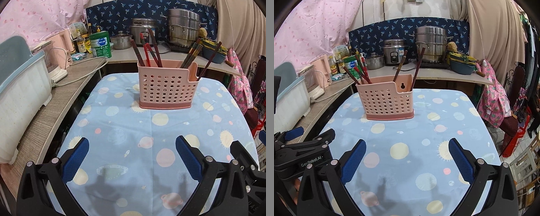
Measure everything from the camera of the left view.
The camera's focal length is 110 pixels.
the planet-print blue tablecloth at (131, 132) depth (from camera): 0.294 m
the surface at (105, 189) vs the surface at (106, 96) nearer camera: the surface at (105, 189)
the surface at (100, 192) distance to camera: 0.180 m
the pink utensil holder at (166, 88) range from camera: 0.291 m
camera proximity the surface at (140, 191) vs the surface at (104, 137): the surface at (140, 191)
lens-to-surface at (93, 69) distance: 0.475 m
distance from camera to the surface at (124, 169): 0.221 m
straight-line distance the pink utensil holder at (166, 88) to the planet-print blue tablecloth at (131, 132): 0.157 m
